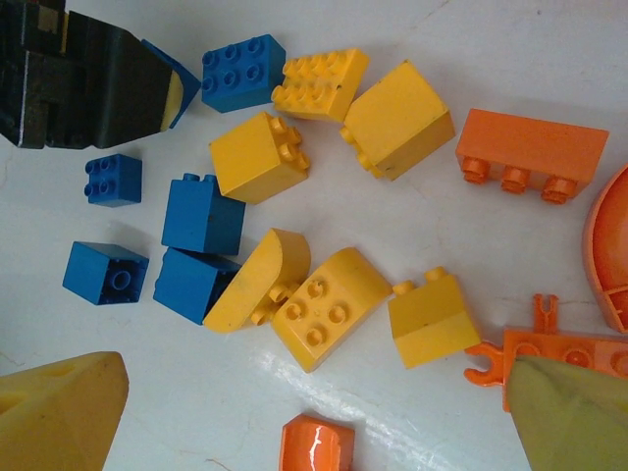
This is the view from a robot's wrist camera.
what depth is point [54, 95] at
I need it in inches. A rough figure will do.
about 7in

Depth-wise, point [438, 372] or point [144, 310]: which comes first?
point [438, 372]

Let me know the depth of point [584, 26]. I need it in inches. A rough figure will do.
about 7in

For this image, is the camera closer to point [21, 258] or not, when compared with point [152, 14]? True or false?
false

